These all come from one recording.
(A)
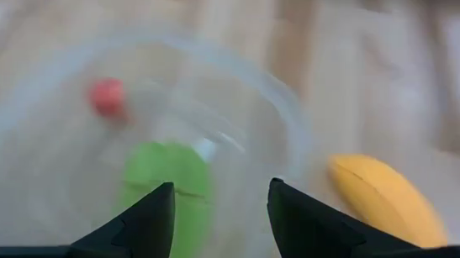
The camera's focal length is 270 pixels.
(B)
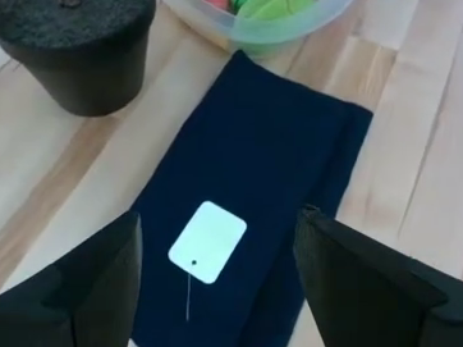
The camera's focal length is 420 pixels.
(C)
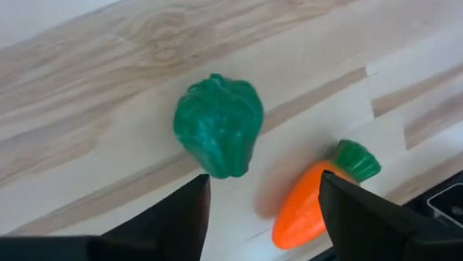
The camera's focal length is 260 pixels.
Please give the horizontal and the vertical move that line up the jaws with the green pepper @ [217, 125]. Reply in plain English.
20 mm to the left and 18 mm up in the gripper's own frame.
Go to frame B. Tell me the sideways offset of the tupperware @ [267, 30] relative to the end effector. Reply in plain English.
62 mm to the right or so.
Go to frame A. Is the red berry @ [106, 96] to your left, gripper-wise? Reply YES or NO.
YES
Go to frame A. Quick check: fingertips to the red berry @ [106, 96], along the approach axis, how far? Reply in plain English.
Approximately 95 mm.
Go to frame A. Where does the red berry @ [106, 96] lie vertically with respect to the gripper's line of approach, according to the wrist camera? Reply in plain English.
Shift 23 mm up to line up.
